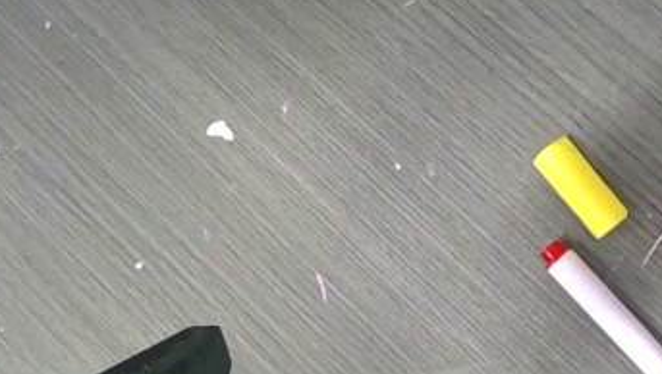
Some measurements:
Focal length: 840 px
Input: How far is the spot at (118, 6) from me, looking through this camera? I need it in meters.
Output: 0.317 m
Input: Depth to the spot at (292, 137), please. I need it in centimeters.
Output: 28.8 cm
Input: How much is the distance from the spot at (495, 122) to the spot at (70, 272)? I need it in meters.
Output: 0.181 m
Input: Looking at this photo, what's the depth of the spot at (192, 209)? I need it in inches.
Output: 12.2 in
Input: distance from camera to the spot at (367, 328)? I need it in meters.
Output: 0.281 m
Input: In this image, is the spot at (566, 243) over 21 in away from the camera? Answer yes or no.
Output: No
